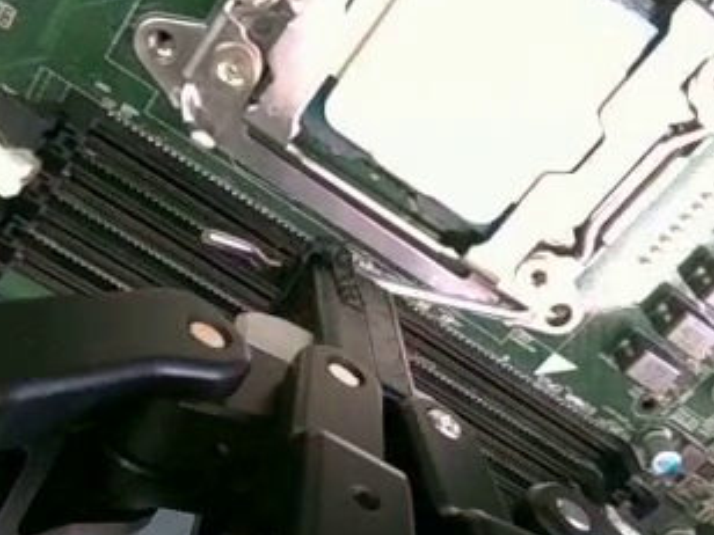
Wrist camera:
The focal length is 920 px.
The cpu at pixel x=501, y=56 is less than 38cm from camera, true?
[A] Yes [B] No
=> [A] Yes
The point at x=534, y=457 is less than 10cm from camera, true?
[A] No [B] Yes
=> [A] No
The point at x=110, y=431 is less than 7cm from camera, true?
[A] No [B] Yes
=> [A] No
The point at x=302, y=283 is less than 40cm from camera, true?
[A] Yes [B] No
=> [A] Yes
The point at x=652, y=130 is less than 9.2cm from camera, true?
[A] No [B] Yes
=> [A] No
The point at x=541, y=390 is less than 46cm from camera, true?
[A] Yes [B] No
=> [A] Yes
